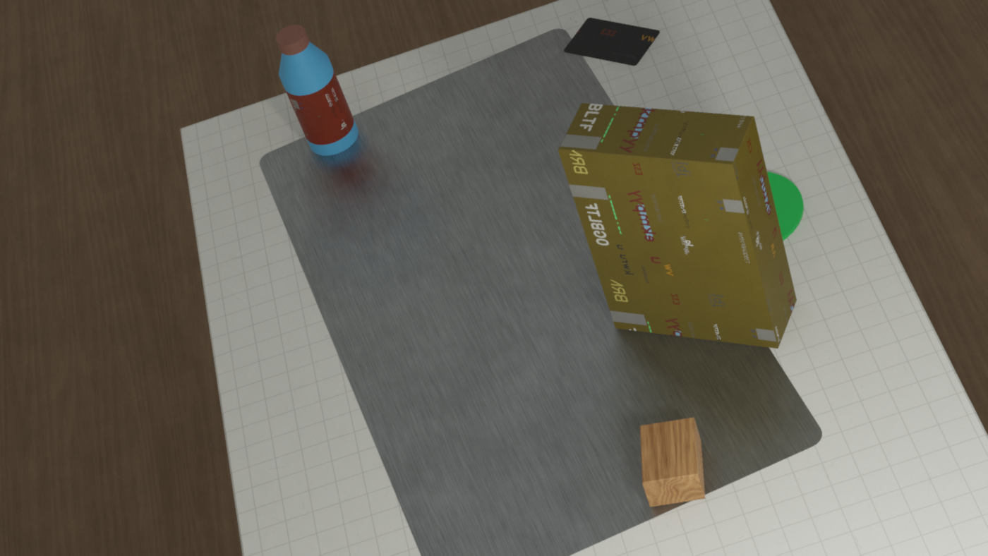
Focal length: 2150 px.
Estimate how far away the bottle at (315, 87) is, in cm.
210.8
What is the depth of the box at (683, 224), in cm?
183.3
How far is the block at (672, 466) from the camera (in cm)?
178.3
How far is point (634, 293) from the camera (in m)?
1.853
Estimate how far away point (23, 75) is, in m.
3.492
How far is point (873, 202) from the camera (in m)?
2.809
